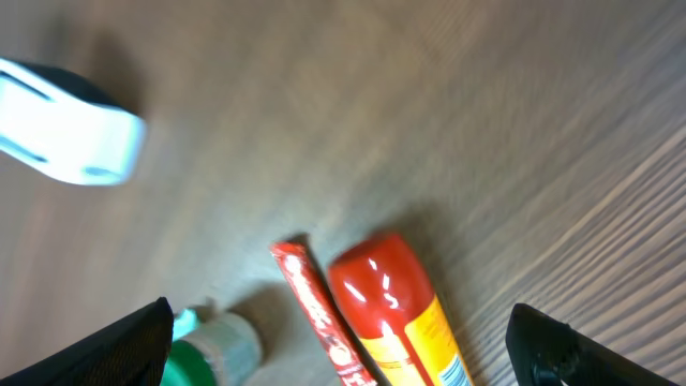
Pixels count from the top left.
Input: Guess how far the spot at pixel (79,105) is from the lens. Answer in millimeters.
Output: Approximately 320 mm.
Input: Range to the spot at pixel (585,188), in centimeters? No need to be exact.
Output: 21 cm from the camera.
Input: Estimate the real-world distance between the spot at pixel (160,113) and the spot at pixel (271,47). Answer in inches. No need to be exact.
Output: approx 6 in
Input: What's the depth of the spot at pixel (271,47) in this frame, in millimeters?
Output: It's about 289 mm away.
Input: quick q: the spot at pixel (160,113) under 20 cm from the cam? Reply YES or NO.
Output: NO
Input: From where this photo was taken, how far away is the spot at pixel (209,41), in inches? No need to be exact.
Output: Maybe 12 in.
